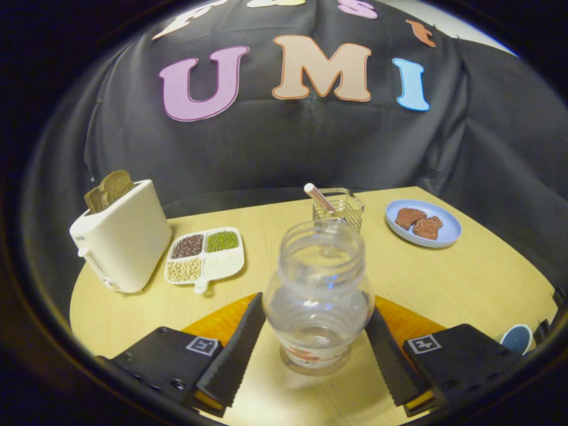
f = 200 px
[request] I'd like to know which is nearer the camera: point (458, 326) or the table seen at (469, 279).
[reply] Point (458, 326)
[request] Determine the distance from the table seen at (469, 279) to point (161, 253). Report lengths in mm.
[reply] About 637 mm
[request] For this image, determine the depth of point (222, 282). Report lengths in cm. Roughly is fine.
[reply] About 29 cm
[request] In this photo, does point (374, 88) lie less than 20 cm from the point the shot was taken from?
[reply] No
